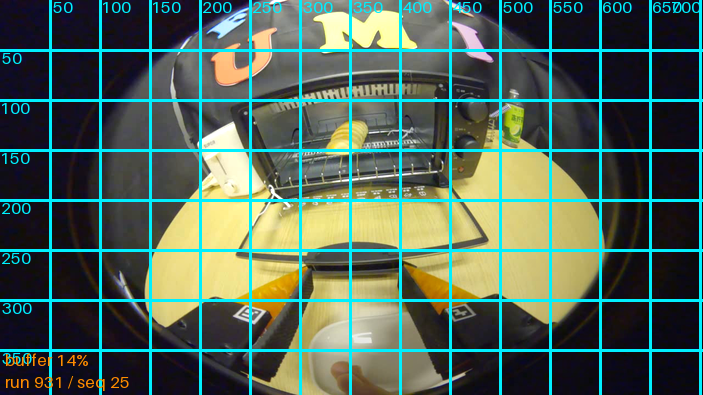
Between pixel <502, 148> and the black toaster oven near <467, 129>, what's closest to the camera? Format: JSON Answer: {"value": "black toaster oven near <467, 129>"}
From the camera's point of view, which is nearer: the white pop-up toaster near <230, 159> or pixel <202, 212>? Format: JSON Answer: {"value": "white pop-up toaster near <230, 159>"}
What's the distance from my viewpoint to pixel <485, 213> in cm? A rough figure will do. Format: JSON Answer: {"value_cm": 20}
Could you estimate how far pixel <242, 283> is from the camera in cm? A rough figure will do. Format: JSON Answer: {"value_cm": 17}
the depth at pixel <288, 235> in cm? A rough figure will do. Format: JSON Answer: {"value_cm": 22}
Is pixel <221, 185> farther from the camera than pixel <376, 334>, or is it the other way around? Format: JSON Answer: {"value": "pixel <221, 185>"}
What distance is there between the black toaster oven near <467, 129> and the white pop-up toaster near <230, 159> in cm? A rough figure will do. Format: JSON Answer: {"value_cm": 36}
